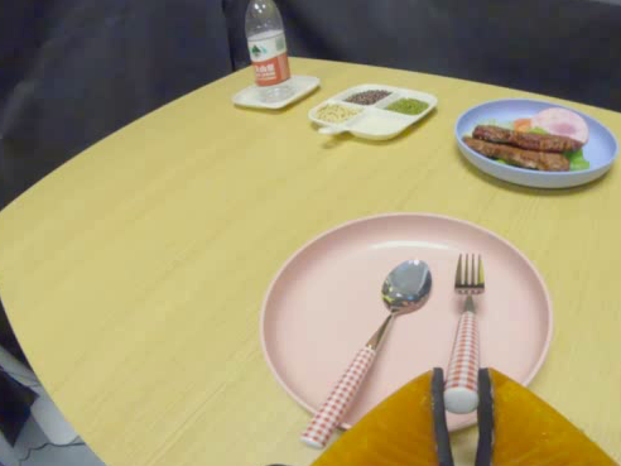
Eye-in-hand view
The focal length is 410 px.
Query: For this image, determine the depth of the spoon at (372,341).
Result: 10.6 in
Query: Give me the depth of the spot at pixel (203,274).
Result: 15.0 in
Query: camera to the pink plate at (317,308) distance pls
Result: 12.2 in
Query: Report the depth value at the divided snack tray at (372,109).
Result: 21.6 in
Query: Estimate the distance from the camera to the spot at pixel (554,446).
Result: 3.0 in
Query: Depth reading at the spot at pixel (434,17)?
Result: 26.7 in
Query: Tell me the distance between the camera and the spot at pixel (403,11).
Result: 28.1 in
